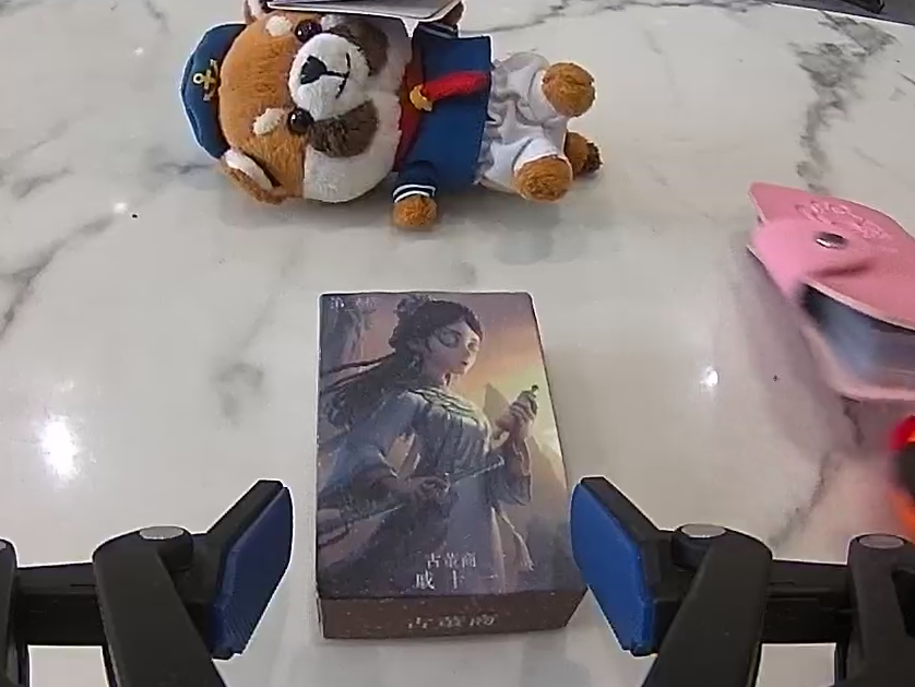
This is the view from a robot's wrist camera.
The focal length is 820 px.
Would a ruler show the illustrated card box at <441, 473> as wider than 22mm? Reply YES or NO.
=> YES
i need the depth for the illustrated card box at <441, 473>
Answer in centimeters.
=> 17.3cm
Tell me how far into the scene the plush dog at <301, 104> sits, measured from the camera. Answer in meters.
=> 0.234m
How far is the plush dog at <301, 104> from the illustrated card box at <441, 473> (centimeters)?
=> 12.0cm
